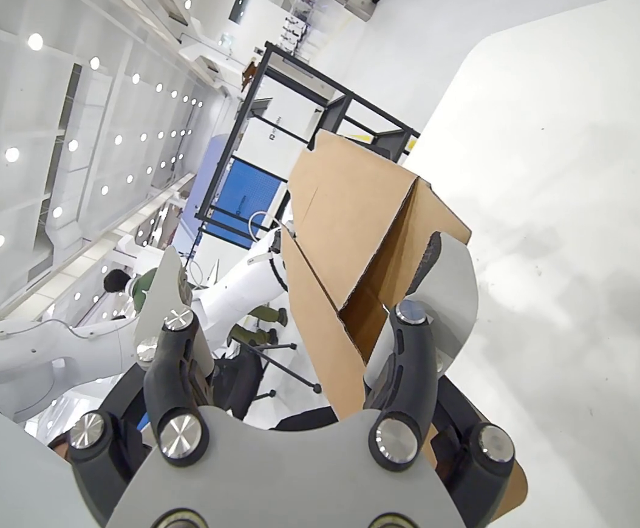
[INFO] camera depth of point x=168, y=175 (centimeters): 550
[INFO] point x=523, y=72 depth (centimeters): 42
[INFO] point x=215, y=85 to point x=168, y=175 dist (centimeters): 200
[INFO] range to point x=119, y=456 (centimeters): 7
